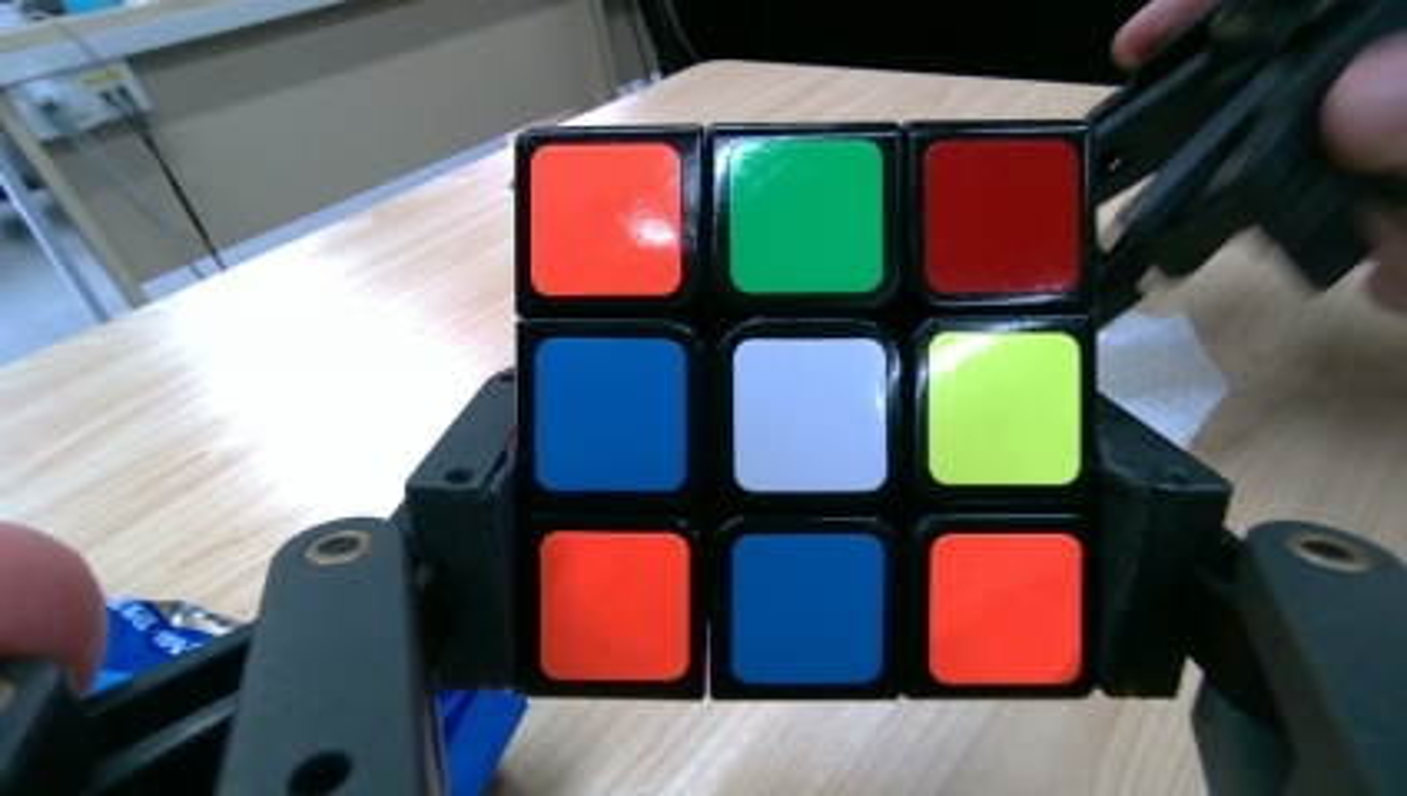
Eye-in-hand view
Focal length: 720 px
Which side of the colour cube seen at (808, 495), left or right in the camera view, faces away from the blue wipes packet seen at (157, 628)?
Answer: right
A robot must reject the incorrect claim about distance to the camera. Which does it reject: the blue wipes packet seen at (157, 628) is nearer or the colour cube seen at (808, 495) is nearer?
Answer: the blue wipes packet is nearer
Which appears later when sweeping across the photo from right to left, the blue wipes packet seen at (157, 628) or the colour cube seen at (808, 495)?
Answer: the blue wipes packet
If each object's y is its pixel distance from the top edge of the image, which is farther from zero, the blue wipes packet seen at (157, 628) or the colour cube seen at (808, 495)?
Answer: the blue wipes packet
